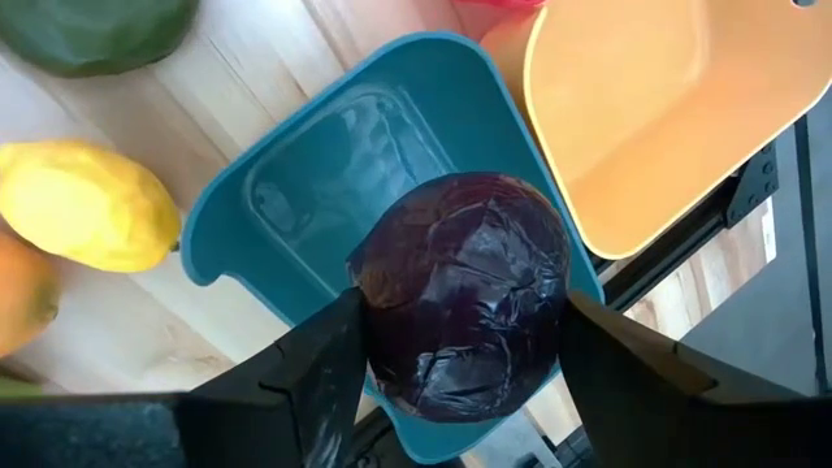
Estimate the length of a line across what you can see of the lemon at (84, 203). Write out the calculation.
Actual size ~ 4.7 cm
Edges: (67, 257), (103, 148)
Apparent size = sqrt((103 - 67)**2 + (257 - 148)**2) = 115 px
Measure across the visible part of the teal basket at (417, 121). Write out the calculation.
Actual size ~ 14.0 cm
Edges: (204, 190), (544, 164)
Apparent size = sqrt((544 - 204)**2 + (190 - 164)**2) = 341 px
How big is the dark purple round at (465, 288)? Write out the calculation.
Actual size ~ 5.5 cm
Edges: (440, 178), (495, 416)
Apparent size = sqrt((495 - 440)**2 + (416 - 178)**2) = 244 px
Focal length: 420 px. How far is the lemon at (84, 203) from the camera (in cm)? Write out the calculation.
Depth = focal length * actual size / apparent size = 420 * 4.7 / 115 = 17.2 cm
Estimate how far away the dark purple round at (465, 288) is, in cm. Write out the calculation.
Depth = focal length * actual size / apparent size = 420 * 5.5 / 244 = 9.5 cm
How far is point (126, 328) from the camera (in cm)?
22.8
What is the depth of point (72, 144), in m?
0.171
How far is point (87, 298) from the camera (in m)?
0.215
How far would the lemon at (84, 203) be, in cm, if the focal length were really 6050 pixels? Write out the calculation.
Depth = focal length * actual size / apparent size = 6050 * 4.7 / 115 = 247.3 cm
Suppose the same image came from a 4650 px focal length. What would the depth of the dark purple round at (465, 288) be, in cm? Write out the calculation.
Depth = focal length * actual size / apparent size = 4650 * 5.5 / 244 = 104.8 cm
